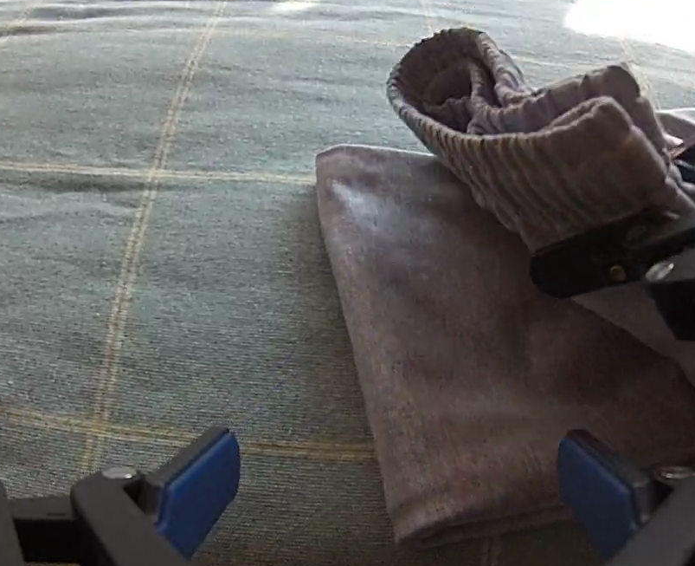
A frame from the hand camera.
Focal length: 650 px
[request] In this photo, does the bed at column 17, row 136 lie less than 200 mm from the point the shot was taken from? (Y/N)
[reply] N
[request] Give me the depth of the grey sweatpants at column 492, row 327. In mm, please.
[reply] It's 262 mm away.
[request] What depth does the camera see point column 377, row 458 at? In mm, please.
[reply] 248 mm.
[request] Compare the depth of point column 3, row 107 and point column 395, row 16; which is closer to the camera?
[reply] Point column 3, row 107 is closer to the camera.
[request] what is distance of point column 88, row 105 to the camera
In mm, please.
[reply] That's 364 mm.
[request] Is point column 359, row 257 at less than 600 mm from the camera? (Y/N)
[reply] Y
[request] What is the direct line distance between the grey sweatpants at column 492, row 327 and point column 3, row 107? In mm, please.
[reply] It's about 323 mm.
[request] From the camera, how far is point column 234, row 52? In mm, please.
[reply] Maybe 405 mm.
